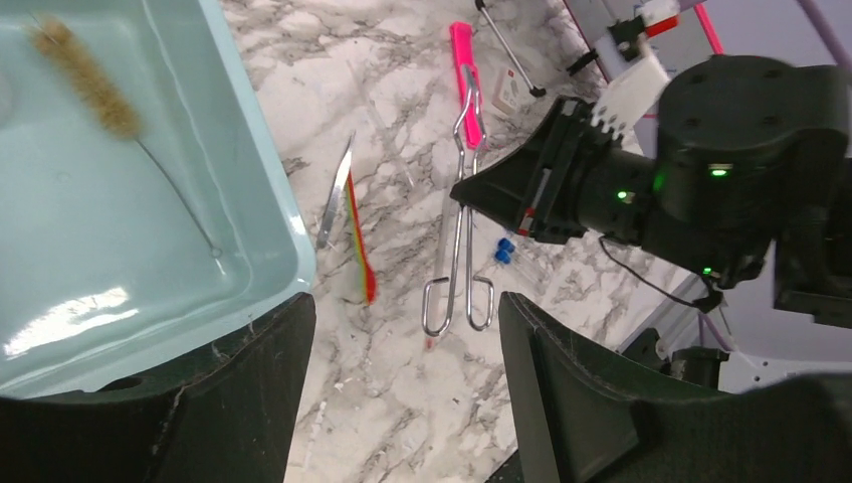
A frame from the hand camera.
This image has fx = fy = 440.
> In the image, going from the bristle brush at 57,42 to the teal tub at 120,294, is the direction up or down?
Down.
> Would a 0.11 m advance along the gripper axis leave the fingertips short of the level of the bristle brush at 57,42?
Yes.
> moving the gripper 0.07 m forward: do the fingertips end up past the teal tub at 120,294?
No.
> Does the gripper lie to the left of the bristle brush at 57,42?
No.
